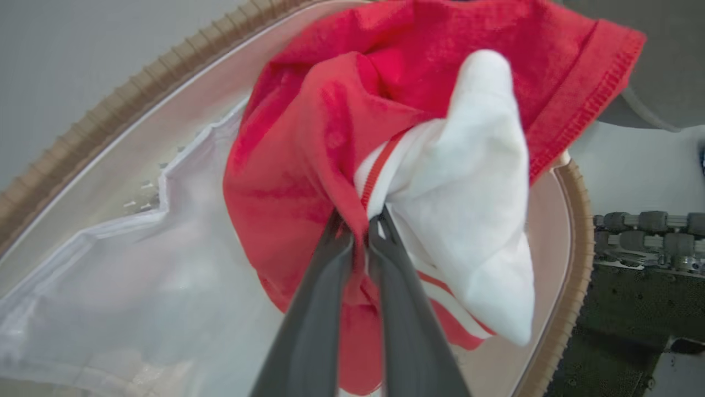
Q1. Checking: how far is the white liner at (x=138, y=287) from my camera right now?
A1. 15.0 cm

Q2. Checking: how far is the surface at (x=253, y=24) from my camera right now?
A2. 12.6 cm

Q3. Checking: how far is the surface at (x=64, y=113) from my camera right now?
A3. 21.3 cm

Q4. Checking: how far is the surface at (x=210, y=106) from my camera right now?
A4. 14.4 cm

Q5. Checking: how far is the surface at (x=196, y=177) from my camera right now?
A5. 15.9 cm

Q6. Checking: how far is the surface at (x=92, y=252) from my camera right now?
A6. 12.3 cm

